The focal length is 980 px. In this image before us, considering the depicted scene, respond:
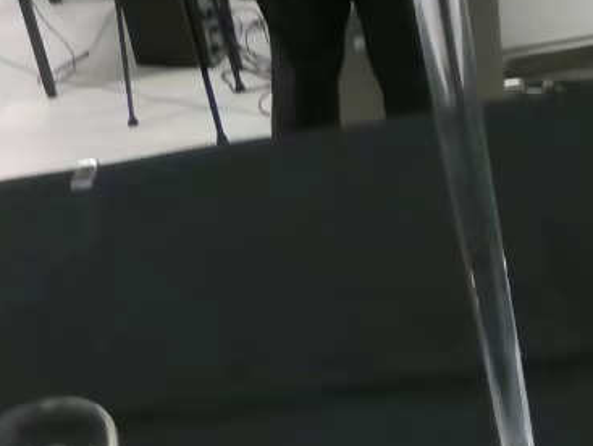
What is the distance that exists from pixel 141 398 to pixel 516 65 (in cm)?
220.4

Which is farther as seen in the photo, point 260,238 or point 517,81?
point 517,81

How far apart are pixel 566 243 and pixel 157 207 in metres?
0.306

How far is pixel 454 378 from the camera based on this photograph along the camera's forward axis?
0.543 meters

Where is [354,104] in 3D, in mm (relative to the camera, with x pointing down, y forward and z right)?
(-273, 2264, 133)

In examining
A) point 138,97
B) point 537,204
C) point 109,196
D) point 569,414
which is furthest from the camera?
point 138,97

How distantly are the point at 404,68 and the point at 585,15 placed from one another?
97.5 cm

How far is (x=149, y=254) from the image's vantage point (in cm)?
70.4

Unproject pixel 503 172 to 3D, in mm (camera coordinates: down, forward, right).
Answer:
(-37, 728, 149)

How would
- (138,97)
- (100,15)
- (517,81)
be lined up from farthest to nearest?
1. (100,15)
2. (138,97)
3. (517,81)

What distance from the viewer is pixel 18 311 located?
666 millimetres

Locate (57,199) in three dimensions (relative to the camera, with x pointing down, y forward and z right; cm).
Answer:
(-1.9, 80.5, -19.8)

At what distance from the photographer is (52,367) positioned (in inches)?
23.85

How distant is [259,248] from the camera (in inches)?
27.08

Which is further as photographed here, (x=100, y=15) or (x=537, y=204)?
(x=100, y=15)

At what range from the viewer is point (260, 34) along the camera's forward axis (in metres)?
3.143

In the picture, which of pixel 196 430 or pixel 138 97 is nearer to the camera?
pixel 196 430

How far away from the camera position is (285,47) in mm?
1765

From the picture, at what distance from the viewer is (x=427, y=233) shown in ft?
2.206

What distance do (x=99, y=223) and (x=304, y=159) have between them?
0.565ft

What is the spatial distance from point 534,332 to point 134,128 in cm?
231.1

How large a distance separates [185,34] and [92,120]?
41.9 cm

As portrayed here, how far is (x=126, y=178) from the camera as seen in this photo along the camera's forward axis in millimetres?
818
